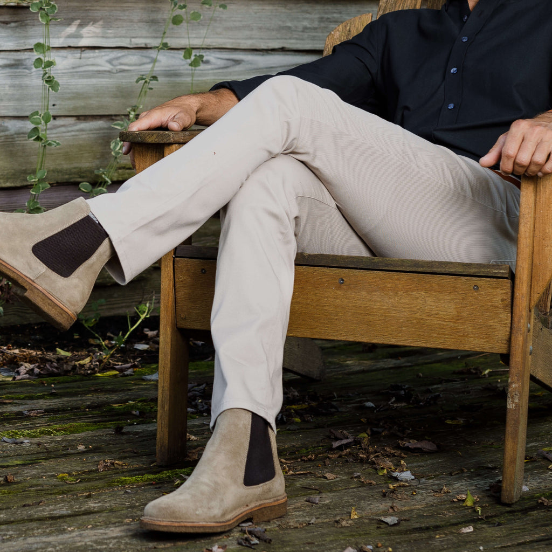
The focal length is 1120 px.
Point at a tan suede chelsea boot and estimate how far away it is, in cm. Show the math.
Location: (226, 481)
Edge pixels: (154, 530), (275, 437)
Size in the image = √((275 - 154)² + (530 - 437)²) = 153 px
Physical size ≈ 24.3 cm
Depth = focal length · physical size / size in the image = 1120 · 24.3 / 153 = 177.9 cm
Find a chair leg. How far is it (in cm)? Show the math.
Location: (171, 375)
Edge pixels: (168, 253), (173, 463)
Size in the image = √((173 - 168)² + (463 - 253)²) = 210 px
Physical size ≈ 39.1 cm
Depth = focal length · physical size / size in the image = 1120 · 39.1 / 210 = 208.5 cm
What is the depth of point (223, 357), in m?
1.855
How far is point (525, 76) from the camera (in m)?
2.295
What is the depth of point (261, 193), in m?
1.935
